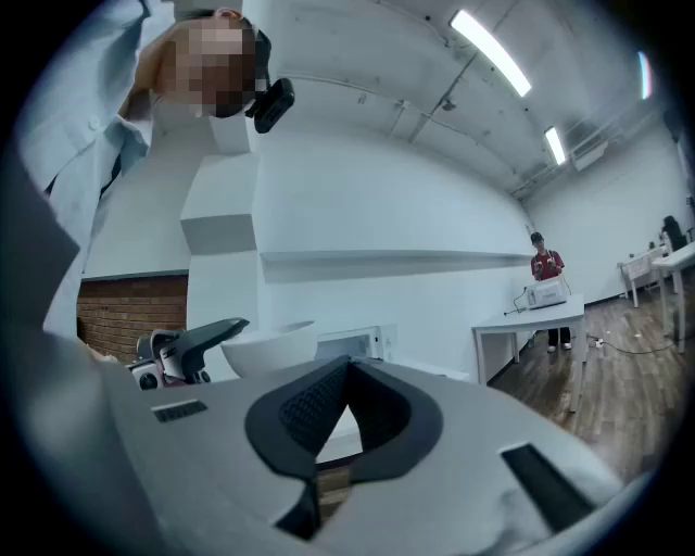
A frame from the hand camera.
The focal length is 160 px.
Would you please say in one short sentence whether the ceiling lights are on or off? The ceiling lights are on.
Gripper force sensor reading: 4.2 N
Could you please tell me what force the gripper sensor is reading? 4.2 N.
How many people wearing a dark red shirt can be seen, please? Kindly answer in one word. One
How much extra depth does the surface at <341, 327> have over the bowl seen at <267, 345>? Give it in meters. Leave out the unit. 0.904
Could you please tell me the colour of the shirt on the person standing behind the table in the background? Dark red.
